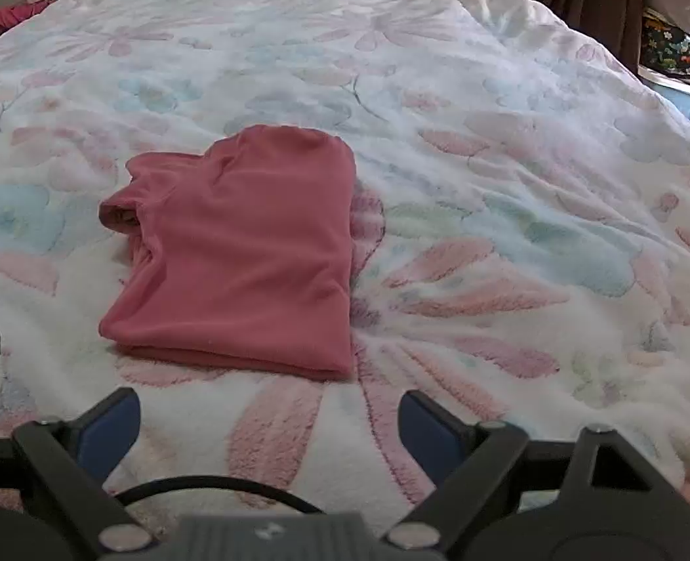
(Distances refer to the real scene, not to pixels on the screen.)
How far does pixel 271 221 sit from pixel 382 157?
0.224 metres

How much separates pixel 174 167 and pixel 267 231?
141mm

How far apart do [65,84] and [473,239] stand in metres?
0.785

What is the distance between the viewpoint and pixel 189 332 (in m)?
0.339

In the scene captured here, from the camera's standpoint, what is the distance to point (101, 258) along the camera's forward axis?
42.3cm

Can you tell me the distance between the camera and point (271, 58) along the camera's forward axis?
33.64 inches

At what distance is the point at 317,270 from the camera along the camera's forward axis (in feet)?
1.294

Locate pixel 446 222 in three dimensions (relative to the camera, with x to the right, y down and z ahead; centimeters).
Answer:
(10.4, -5.9, 49.2)

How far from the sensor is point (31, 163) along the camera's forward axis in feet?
1.764

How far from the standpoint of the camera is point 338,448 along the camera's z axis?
29.1 centimetres

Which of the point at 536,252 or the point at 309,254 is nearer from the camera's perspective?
the point at 309,254

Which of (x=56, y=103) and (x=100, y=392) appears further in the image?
(x=56, y=103)

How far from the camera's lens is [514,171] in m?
0.585

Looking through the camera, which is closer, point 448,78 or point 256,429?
point 256,429

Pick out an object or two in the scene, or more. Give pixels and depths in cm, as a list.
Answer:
- pink garment (240, 252): 40.1 cm

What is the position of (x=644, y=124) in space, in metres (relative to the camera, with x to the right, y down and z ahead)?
(0.541, -0.269, 0.725)

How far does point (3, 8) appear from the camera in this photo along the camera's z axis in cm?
202.8

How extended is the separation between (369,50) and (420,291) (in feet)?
2.174
